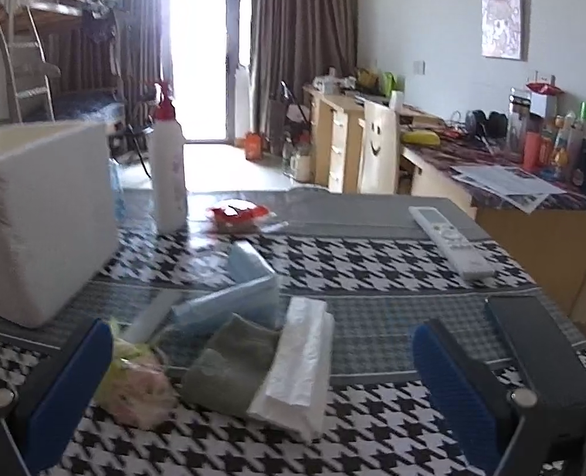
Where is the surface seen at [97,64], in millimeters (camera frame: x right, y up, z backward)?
(-2158, 1929, -3247)

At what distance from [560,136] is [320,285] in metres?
1.026

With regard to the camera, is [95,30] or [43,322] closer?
[43,322]

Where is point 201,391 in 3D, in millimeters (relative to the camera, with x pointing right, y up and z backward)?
(-60, -105, -222)

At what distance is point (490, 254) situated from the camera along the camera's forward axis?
451mm

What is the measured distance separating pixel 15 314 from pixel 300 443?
0.894 feet

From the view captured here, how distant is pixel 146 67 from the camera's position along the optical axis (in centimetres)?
333.0

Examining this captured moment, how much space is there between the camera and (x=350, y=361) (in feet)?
0.923

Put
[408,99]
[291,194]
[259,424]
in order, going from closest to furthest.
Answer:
[259,424] → [291,194] → [408,99]

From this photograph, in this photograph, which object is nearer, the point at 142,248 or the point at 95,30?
the point at 142,248

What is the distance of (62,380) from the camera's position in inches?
2.80

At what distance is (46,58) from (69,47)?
331 mm

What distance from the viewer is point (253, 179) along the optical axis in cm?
299.2

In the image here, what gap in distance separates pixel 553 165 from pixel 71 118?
3.466 metres

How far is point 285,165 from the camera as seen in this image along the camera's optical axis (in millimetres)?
3278

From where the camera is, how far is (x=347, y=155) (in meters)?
1.896

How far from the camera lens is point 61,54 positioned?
3.126 meters

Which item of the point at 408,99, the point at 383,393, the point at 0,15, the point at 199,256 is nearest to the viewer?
the point at 383,393

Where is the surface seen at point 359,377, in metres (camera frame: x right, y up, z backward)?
(0.054, -0.110, -0.267)

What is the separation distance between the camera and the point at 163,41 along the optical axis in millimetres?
3281

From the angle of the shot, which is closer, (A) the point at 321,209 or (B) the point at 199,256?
(B) the point at 199,256

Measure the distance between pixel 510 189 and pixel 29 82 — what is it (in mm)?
2500

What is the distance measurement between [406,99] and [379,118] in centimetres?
138.0
